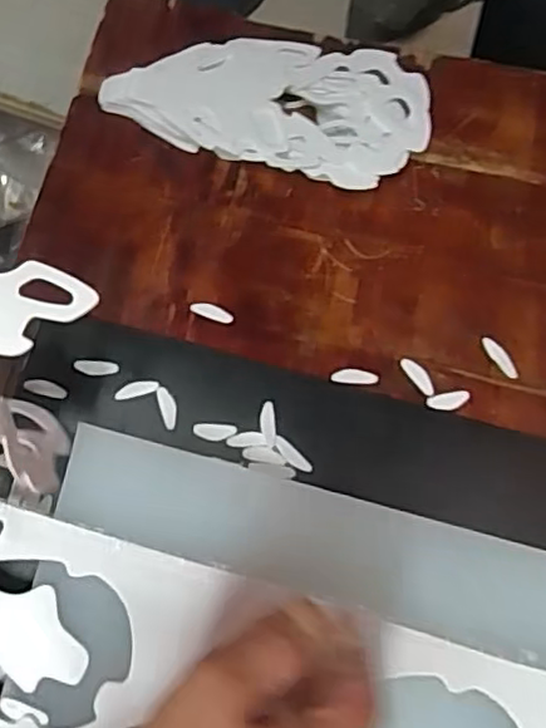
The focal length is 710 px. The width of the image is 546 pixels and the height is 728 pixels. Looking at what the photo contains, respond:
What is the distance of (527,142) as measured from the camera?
2.048 feet

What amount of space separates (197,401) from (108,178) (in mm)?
195

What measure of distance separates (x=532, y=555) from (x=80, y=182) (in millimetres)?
405

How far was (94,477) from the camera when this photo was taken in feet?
1.58

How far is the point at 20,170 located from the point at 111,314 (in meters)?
0.65

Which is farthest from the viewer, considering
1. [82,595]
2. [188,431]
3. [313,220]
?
[313,220]

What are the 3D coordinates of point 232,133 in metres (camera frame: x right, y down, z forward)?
(-0.030, -0.182, 0.542)

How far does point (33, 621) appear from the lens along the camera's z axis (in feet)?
1.50

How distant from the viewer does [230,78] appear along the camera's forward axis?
0.56 meters

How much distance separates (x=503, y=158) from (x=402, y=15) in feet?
0.71

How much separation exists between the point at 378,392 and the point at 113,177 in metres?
0.26

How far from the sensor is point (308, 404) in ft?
1.79

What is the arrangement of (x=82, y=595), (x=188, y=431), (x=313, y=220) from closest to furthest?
(x=82, y=595)
(x=188, y=431)
(x=313, y=220)

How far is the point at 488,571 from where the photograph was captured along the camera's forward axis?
0.51 meters

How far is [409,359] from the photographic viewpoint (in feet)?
1.86

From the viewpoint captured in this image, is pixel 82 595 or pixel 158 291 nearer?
pixel 82 595

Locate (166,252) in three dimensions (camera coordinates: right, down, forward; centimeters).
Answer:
(-8.4, -8.9, 55.4)

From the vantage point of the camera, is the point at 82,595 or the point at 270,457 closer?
the point at 82,595

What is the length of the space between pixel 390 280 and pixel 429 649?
24.6 cm

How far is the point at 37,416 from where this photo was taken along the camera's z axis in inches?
18.00

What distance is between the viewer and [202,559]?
0.48 meters

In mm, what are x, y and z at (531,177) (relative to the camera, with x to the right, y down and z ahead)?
(208, -159, 619)
